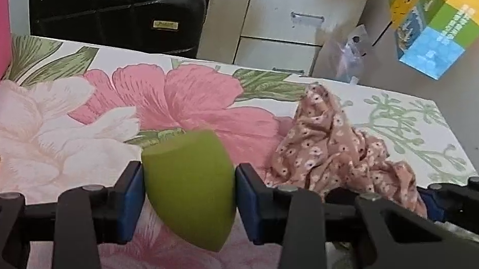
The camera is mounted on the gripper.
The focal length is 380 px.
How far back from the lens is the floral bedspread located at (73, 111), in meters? It's 0.235 m away.
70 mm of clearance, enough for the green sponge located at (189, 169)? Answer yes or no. yes
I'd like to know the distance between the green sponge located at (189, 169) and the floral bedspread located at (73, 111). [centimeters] Around 12.4 cm.
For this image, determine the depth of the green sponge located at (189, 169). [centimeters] Depth: 13.5 cm.
